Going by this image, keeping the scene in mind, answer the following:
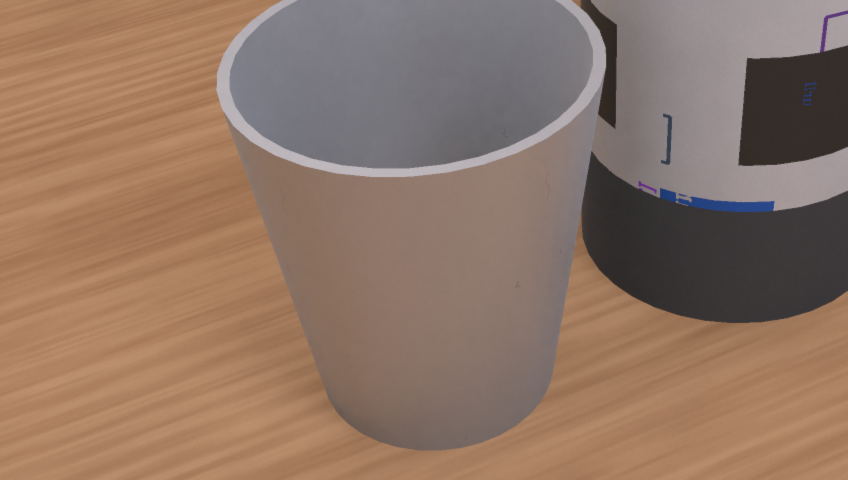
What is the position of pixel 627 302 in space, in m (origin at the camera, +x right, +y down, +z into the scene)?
(0.059, 0.018, 0.418)

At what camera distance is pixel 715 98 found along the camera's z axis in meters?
0.363

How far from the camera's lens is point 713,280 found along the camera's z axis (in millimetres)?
400

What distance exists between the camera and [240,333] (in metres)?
0.420

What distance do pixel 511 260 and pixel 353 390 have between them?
63mm

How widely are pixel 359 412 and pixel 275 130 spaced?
7.6 centimetres

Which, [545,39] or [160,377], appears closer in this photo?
[545,39]

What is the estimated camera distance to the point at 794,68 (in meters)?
0.355

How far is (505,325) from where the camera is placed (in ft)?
1.147

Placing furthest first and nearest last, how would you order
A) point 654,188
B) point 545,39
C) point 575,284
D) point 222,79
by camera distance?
point 575,284
point 654,188
point 545,39
point 222,79

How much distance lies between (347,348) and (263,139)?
6.4 cm

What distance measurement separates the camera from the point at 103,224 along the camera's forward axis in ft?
1.524

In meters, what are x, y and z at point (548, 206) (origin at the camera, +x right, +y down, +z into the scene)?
(0.028, -0.008, 0.330)

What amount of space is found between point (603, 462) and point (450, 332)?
0.197ft

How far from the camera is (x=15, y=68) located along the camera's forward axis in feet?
1.781

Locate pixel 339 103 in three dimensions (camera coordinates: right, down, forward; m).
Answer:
(-0.023, -0.036, 0.386)

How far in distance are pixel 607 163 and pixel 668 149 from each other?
26 mm

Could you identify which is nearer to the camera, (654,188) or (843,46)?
(843,46)

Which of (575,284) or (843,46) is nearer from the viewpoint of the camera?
(843,46)

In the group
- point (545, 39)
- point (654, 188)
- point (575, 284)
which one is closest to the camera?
point (545, 39)

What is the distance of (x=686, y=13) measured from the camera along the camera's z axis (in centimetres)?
35.1

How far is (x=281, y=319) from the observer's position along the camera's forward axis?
423 millimetres

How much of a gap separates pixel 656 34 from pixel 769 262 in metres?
0.076
